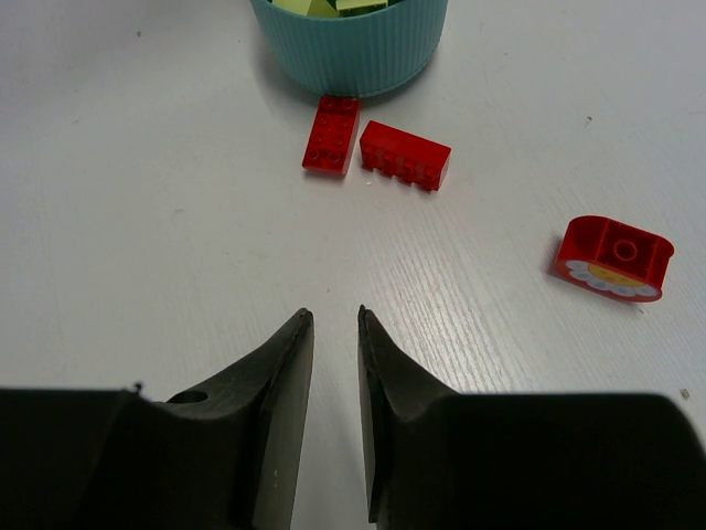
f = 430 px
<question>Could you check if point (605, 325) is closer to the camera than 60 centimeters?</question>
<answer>yep</answer>
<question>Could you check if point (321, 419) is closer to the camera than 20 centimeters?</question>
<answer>nope</answer>
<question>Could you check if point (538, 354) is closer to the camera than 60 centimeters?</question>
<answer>yep</answer>
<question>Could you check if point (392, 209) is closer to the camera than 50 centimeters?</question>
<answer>yep</answer>
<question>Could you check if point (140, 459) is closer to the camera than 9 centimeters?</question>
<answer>yep</answer>
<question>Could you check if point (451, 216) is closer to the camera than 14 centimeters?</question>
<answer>nope</answer>
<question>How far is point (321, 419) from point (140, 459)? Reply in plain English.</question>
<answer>That's roughly 25.5 centimeters.</answer>
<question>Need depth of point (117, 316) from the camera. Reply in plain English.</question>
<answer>32.1 centimeters from the camera.</answer>
